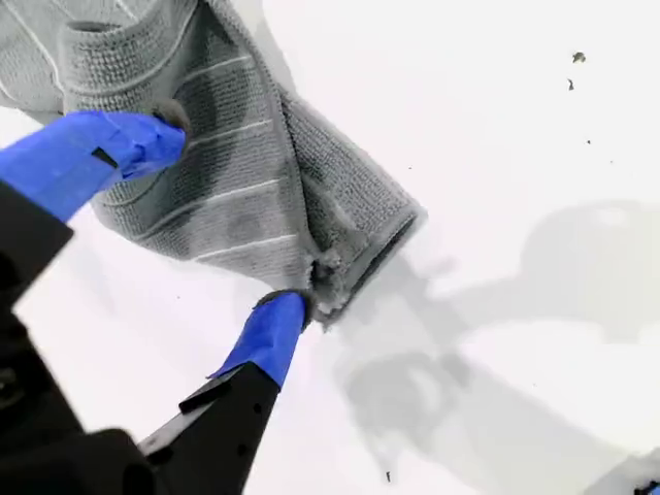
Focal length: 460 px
What's the camera's distance to point (270, 189)? 6.9 inches.
What's the spatial distance between point (270, 189) and point (364, 165)? 1.4 inches.
Point (496, 33) is how far from the camera? 6.3 inches.
Can you tell how far point (220, 279) is from the camera? 9.1 inches.
Point (567, 32) or point (583, 333): which one is nearer the camera? Point (567, 32).
Tell me the distance from the viewpoint to point (364, 165). 7.0 inches.
What's the distance from my viewpoint to point (637, 217)? 6.4 inches.
